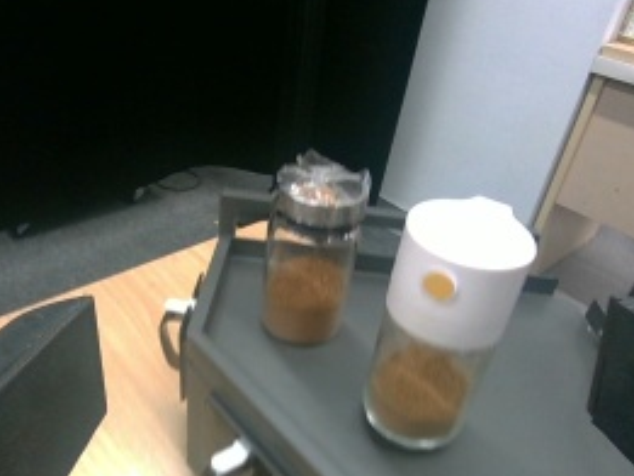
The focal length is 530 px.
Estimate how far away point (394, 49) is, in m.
1.569
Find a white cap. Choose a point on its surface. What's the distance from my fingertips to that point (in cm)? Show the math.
Where the fingertips would meet: at (342, 310), depth ≈ 11.2 cm
White cap: at (467, 251), depth ≈ 23.2 cm
Forward = object depth - fingertip depth = 23.2 - 11.2 = 12.0 cm
Right of the fingertips ≈ 6.4 cm
Down from the fingertips ≈ -1.9 cm
Distance = sqrt(forward^2 + right^2 + down^2) = sqrt(12.0^2 + 6.4^2 + (-1.9)^2) = 13.7 cm
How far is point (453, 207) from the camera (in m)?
0.262
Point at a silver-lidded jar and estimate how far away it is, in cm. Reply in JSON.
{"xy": [321, 200], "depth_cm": 30.6}
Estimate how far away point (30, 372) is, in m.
0.073
